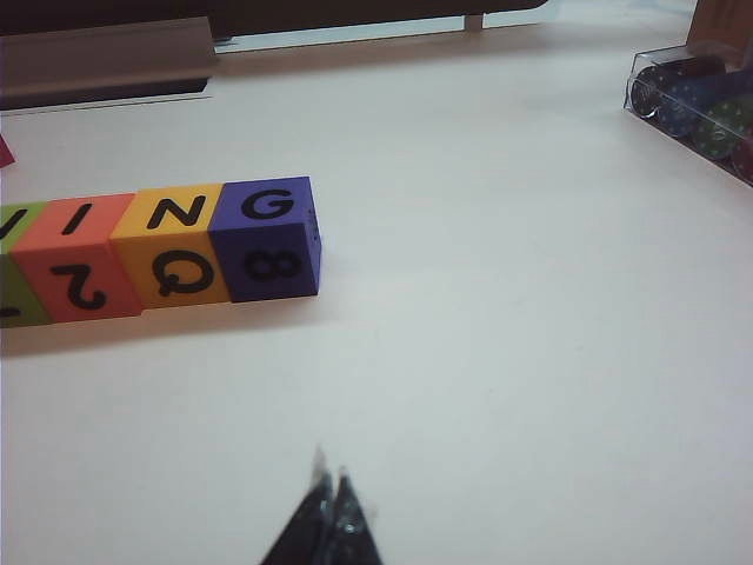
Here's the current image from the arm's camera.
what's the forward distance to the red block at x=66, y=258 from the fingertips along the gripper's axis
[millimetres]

189 mm or so.

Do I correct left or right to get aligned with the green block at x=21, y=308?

The answer is left.

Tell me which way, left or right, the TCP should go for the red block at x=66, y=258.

Easy: left.

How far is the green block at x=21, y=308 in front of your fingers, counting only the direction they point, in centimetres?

It's 18.8 cm.

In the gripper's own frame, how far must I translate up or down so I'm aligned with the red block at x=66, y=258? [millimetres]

The gripper's vertical error to the red block at x=66, y=258, expressed in its own frame, is 60 mm down.

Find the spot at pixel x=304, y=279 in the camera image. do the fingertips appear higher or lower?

The fingertips are lower in the camera image.

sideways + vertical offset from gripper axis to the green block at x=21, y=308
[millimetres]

Move 203 mm to the left and 93 mm down.

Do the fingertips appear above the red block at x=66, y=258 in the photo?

No.

